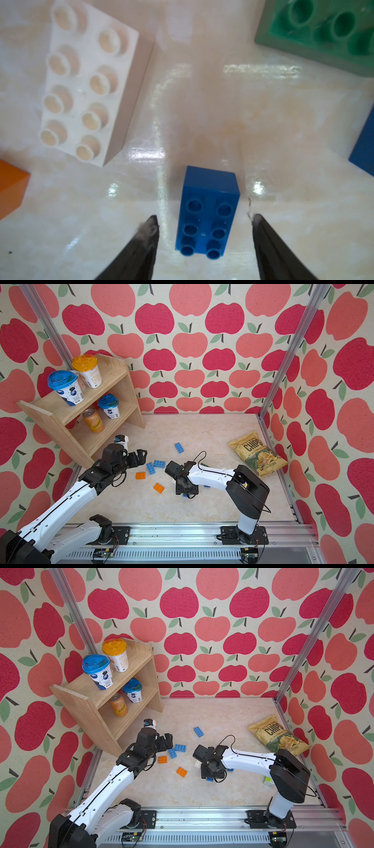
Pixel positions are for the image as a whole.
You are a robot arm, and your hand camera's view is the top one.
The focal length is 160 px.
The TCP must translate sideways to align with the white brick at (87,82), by 1.9 inches left.
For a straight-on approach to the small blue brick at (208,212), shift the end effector 0.1 inches right and 0.7 inches up.
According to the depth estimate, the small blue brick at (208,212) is 3.3 inches from the camera.
